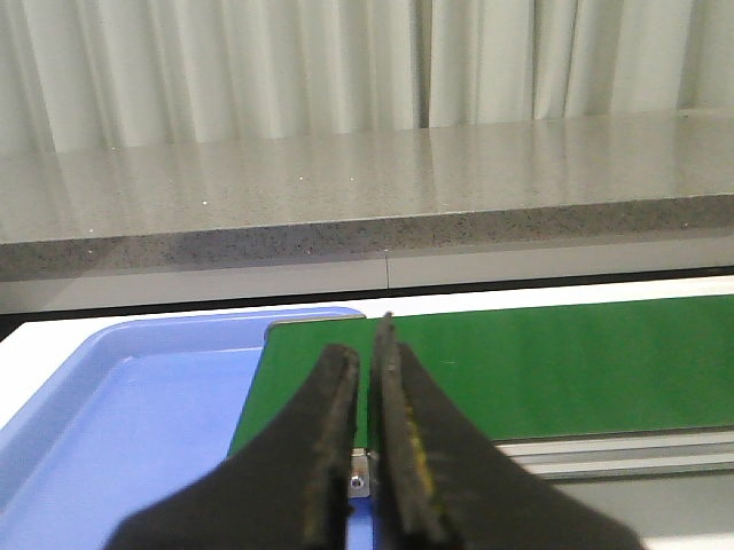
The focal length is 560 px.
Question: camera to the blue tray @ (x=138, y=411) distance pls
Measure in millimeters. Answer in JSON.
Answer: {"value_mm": 456}

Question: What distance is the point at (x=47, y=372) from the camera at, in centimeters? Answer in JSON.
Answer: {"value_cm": 51.9}

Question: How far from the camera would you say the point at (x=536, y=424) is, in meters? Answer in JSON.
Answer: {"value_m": 0.309}

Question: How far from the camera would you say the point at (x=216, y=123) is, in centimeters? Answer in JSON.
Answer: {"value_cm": 113.1}

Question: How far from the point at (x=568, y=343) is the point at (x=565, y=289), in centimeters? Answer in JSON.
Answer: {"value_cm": 24.9}

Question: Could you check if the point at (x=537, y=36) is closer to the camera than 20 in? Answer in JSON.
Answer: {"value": false}

